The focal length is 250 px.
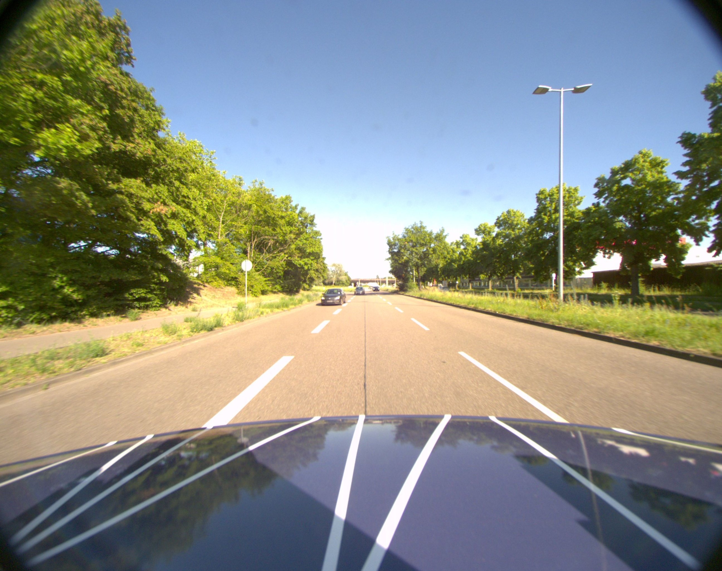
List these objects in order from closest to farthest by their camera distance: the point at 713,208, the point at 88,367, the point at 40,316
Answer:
the point at 88,367, the point at 40,316, the point at 713,208

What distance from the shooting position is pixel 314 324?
444 inches

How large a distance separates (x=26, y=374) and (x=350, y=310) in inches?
534

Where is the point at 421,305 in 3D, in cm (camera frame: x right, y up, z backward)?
(478, -138, -2066)

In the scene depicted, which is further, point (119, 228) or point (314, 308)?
point (314, 308)

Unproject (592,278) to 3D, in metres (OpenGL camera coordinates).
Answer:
(36.62, 1.55, -40.30)

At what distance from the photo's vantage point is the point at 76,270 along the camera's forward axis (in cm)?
840

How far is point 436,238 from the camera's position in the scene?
3810 centimetres

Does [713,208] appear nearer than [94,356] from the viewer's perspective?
No

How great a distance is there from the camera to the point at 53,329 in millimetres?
8174

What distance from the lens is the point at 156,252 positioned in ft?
44.1

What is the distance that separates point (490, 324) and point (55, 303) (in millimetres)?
15237

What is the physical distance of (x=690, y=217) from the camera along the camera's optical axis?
19.0m

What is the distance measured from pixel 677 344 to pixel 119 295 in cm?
1844

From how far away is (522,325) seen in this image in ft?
31.3

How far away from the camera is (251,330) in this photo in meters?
10.3

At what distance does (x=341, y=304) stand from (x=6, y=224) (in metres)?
16.6

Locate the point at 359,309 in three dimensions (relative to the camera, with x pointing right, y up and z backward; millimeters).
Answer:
(-188, -1472, -17718)

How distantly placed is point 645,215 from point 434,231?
66.5ft

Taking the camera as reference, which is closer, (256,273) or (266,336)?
(266,336)

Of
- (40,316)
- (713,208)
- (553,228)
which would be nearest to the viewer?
(40,316)

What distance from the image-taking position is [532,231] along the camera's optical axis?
36450mm

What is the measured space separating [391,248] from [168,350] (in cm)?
3408
